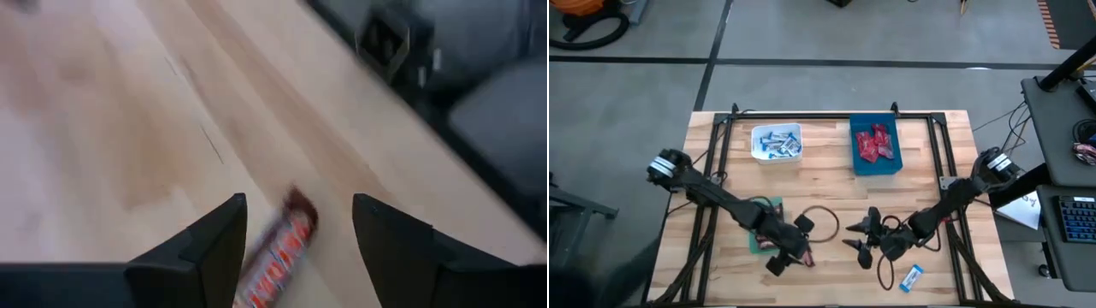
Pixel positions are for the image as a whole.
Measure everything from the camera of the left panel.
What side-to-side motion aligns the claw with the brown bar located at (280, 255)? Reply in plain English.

0.3 in to the left, more or less.

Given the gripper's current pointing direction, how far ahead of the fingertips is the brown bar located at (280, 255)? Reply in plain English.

Around 1.5 in to go.

